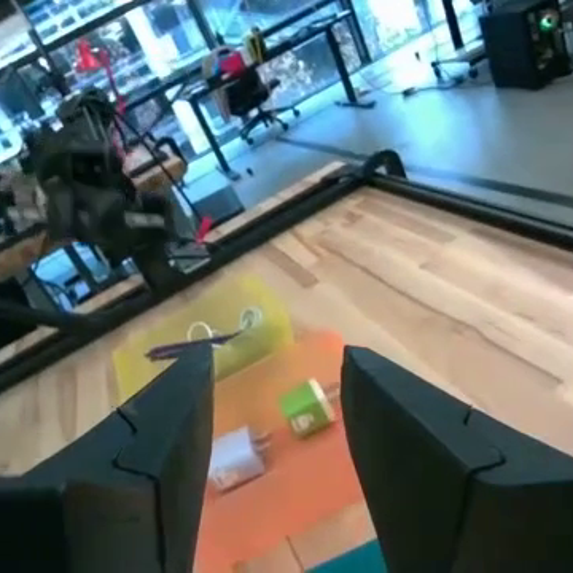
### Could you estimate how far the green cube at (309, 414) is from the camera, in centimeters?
44.2 cm or so.

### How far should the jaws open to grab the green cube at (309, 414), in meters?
That'd be about 0.038 m.

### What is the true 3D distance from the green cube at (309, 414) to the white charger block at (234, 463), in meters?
Approximately 0.075 m.

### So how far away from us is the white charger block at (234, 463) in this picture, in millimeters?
Approximately 427 mm.

